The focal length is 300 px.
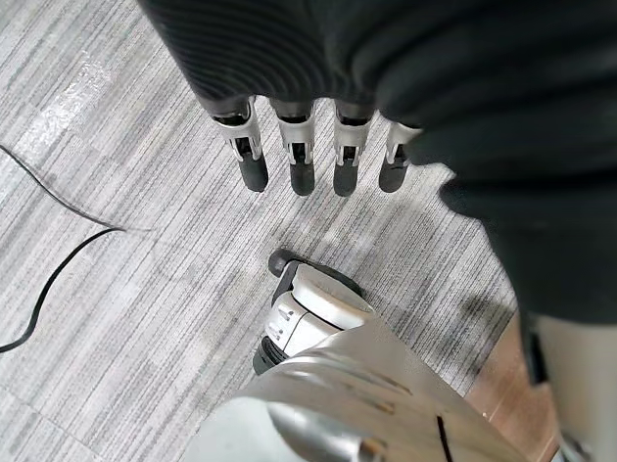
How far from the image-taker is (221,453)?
0.104 meters

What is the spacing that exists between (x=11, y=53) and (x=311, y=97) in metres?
0.774

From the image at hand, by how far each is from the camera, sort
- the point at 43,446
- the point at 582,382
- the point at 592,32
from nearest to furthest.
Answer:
the point at 592,32 → the point at 582,382 → the point at 43,446

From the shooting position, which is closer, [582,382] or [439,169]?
[582,382]

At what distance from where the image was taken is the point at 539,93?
0.143 feet

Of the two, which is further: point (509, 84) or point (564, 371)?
point (564, 371)

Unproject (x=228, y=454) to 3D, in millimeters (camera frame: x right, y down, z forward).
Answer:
(-28, 79, 102)

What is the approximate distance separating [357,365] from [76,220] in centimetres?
58.5

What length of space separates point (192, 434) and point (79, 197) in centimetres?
45.6

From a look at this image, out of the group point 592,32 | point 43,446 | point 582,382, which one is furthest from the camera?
point 43,446

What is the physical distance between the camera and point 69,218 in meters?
0.534

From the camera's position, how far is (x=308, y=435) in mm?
98

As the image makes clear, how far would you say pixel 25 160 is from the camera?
54.3 centimetres

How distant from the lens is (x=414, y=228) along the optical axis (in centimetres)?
52.0

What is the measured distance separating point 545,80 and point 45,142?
72.0 centimetres

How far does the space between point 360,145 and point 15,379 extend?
28.07 inches

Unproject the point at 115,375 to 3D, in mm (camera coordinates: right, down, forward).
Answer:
(-333, 250, 515)

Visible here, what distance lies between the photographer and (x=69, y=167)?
21.30 inches

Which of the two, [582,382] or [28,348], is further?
[28,348]

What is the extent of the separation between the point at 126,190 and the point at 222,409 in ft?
1.727

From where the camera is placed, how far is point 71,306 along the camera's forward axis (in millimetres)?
523

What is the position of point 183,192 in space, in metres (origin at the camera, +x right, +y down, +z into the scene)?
(-0.219, -0.067, 0.533)

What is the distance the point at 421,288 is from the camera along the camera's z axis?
51.3 cm
